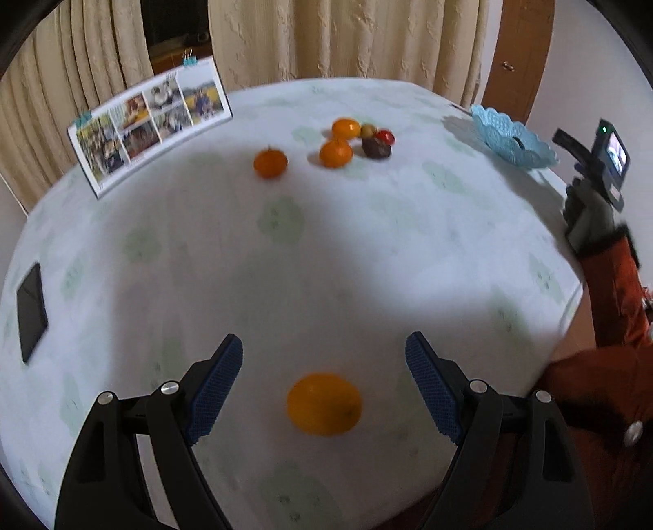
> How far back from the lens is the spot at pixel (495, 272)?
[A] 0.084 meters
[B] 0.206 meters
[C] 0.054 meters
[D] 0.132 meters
[B]
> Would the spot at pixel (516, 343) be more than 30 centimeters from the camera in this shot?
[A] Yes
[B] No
[B]
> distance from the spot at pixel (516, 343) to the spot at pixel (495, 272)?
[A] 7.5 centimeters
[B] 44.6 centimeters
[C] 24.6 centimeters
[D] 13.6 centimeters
[A]
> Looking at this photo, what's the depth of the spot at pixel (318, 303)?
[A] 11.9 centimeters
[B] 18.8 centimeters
[B]
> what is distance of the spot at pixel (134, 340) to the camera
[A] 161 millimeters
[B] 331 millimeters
[A]
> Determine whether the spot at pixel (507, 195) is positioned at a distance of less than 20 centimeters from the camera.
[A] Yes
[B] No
[B]
